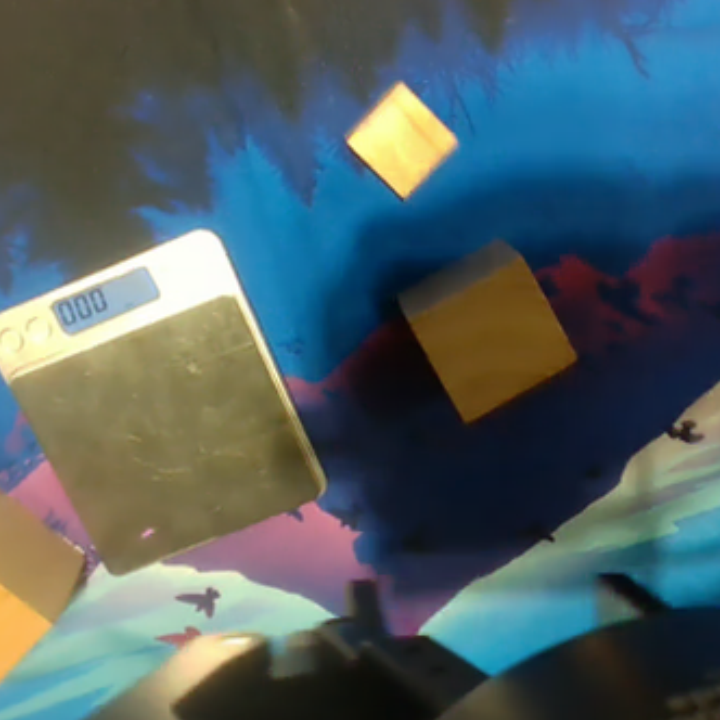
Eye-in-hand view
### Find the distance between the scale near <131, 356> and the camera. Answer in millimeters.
402mm

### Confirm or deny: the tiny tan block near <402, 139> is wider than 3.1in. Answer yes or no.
No

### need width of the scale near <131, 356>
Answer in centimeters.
10cm

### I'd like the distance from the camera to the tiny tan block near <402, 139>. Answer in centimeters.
36cm

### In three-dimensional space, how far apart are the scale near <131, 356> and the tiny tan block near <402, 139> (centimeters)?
14cm

